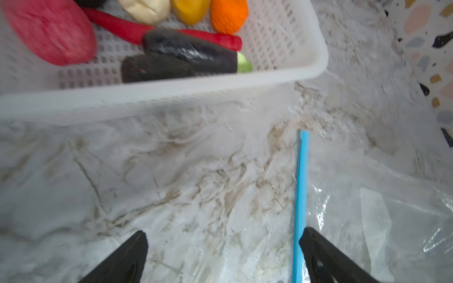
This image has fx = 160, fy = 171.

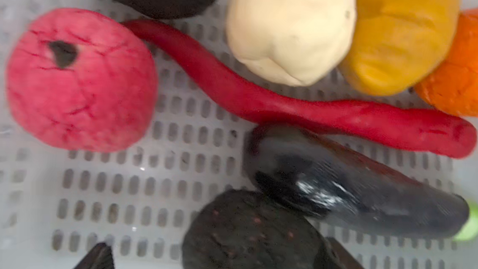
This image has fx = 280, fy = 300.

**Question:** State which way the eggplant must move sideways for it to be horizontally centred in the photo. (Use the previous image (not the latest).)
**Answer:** right

